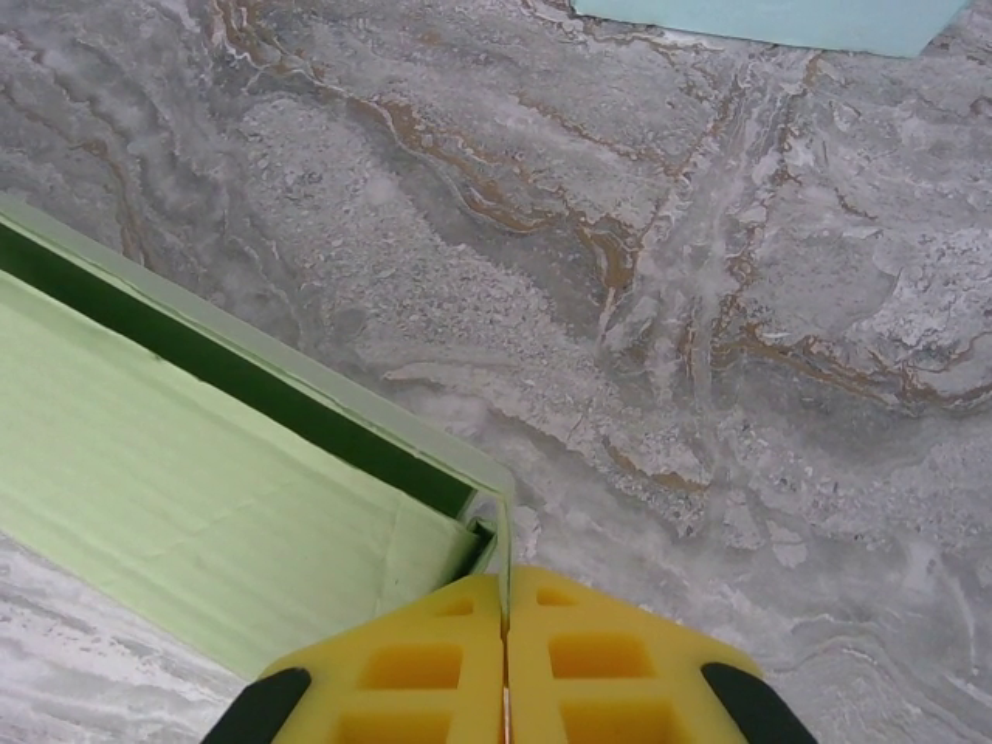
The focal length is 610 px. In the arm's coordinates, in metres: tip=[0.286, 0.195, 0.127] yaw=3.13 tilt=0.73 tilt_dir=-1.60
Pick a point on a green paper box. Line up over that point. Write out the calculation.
Green paper box: at (219, 481)
Going straight down, the gripper lands at: (500, 574)
Offset right in the image: about -0.048 m
Offset up in the image: about 0.019 m
Image right, in the arm's axes = (cos(yaw), sin(yaw)) = (cos(3.13), sin(3.13)) = (-1.000, 0.012)
Image up, in the arm's axes = (-sin(yaw), cos(yaw)) = (-0.012, -1.000)
Move = offset right * image right + offset up * image up = -0.048 * (-1.000, 0.012) + 0.019 * (-0.012, -1.000) = (0.048, -0.020) m
New position = tip + move = (0.286, 0.195) + (0.048, -0.020) = (0.334, 0.175) m
Length of the move = sqrt(0.048^2 + (-0.020)^2) = 0.052 m
Lined up before moving (within 0.02 m)? 0.052 >= 0.02, so no
